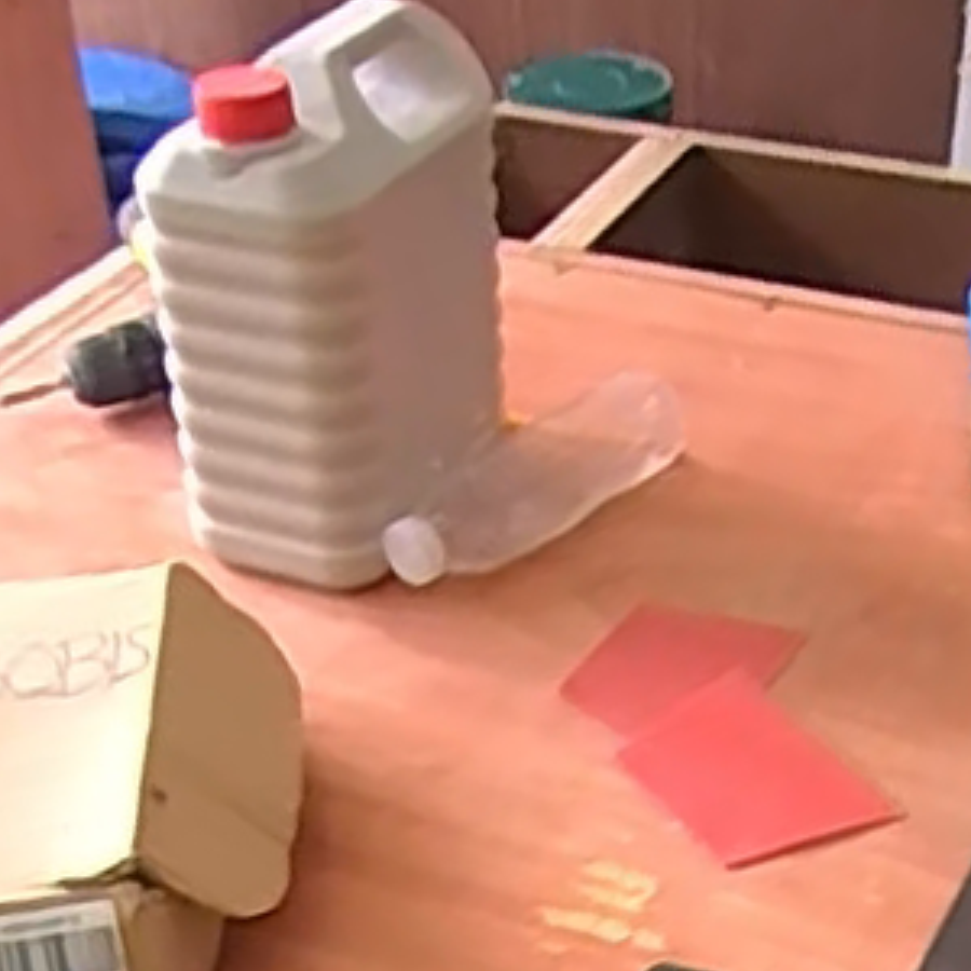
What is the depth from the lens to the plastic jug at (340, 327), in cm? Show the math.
Edges: (343, 3), (361, 591)
Physical span across the view ≈ 28.1 cm
Span in the image = √((361 − 343)² + (591 − 3)²) = 588 px
Focal length ≈ 1810 px
Depth = focal length × physical span / span in the image = 1810 × 28.1 / 588 = 86.5 cm
